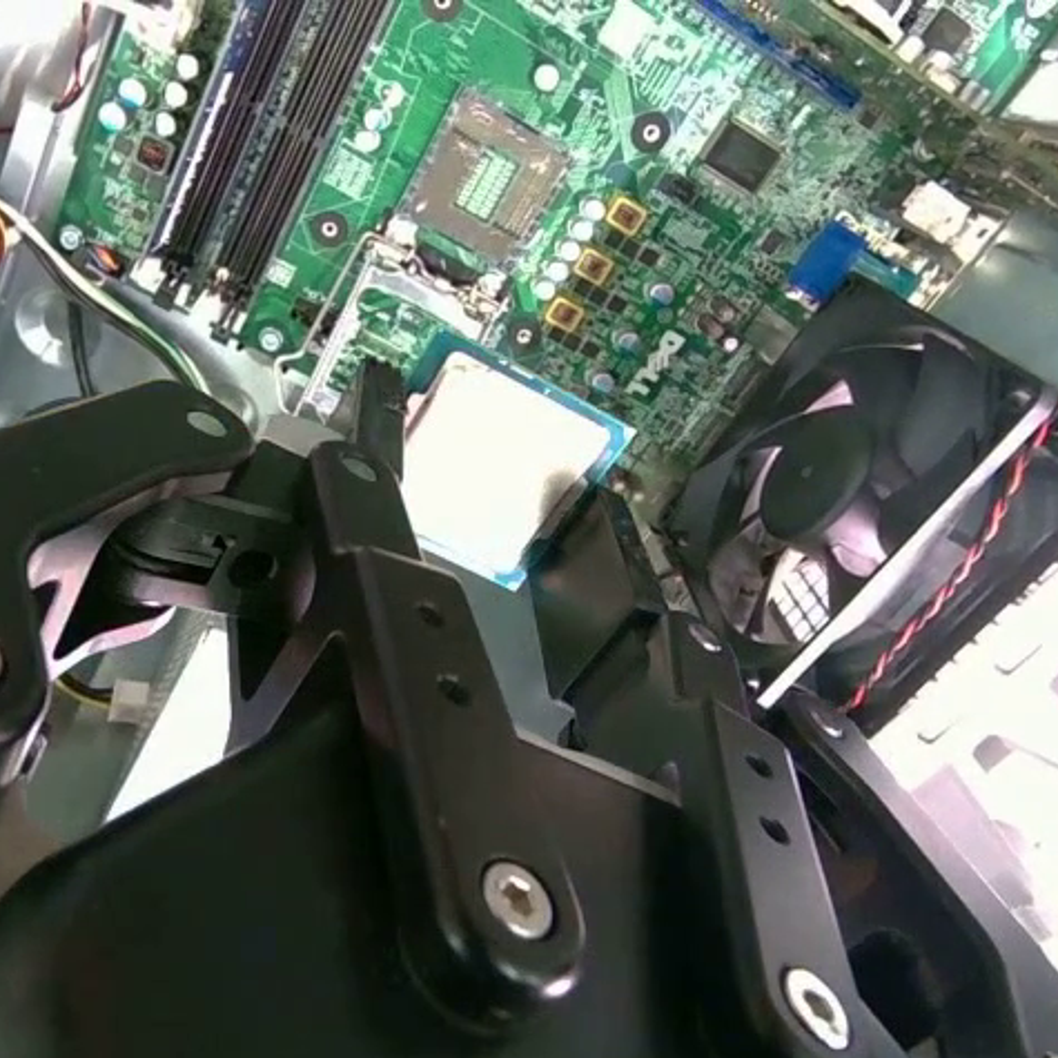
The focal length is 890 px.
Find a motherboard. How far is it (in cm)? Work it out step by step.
Position in the image: (620, 194)
Edge pixels: (72, 238), (974, 238)
Size in pixels = 974 − 72 = 902 px
Physical size ≈ 28.1 cm
Depth = focal length × physical size ÷ size in pixels = 890 × 28.1 ÷ 902 = 27.7 cm
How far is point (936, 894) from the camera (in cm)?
9.6
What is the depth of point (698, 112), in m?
0.271
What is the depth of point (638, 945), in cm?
7.5
